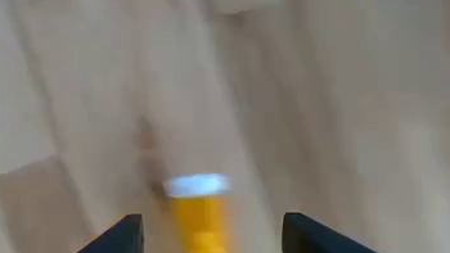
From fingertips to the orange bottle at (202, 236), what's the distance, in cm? 10.5 centimetres
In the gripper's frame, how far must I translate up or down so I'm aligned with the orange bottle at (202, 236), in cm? 5.6 centimetres down
